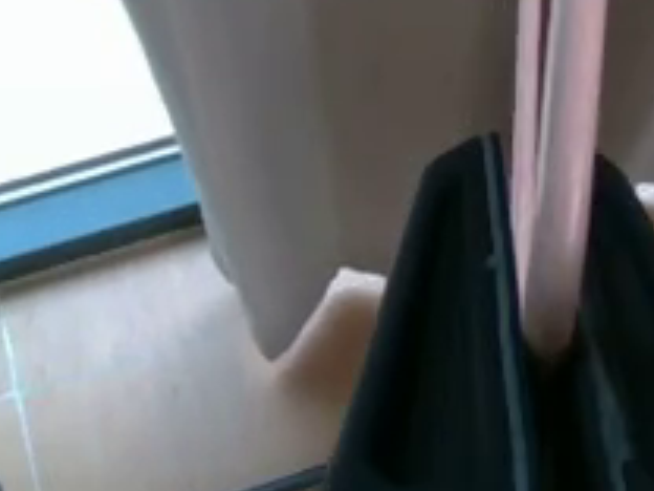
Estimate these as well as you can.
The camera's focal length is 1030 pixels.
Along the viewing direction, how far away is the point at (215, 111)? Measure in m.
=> Its depth is about 0.683m.
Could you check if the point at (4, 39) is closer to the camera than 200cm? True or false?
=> true
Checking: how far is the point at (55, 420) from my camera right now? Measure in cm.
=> About 118.2cm from the camera.
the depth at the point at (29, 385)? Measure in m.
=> The depth is 1.194m.
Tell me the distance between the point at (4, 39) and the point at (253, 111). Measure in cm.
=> approx 34.8cm
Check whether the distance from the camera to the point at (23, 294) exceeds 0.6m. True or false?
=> true
